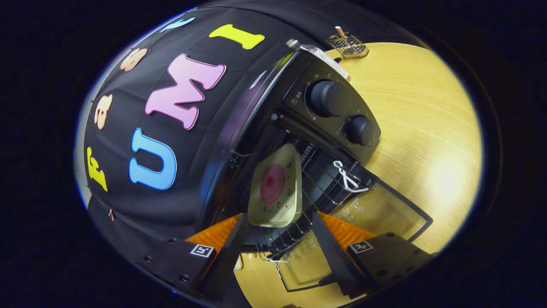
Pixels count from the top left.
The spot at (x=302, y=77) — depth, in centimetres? 8.7 cm
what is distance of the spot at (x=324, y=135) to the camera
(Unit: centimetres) 12.2 cm
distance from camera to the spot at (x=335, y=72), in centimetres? 9.3 cm
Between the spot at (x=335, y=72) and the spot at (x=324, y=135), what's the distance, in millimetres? 70 mm
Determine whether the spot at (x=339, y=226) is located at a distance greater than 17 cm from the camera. no
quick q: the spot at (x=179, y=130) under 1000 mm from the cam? yes
